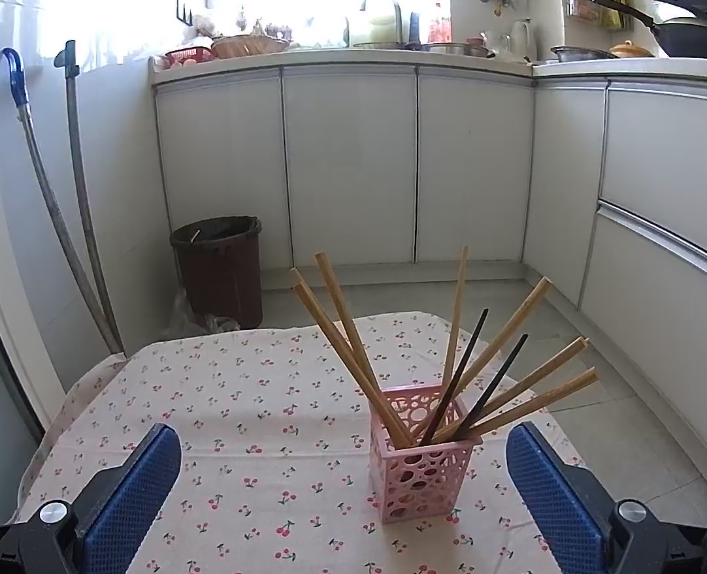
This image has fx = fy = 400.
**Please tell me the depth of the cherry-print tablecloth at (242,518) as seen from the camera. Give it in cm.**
roughly 31.2 centimetres

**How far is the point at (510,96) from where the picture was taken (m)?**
roughly 1.124 metres

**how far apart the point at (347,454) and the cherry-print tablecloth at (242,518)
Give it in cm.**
roughly 12.7 centimetres

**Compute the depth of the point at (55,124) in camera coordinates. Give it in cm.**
roughly 56.5 centimetres

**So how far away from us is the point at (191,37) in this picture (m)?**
roughly 1.333 metres

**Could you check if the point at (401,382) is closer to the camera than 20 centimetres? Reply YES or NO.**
NO

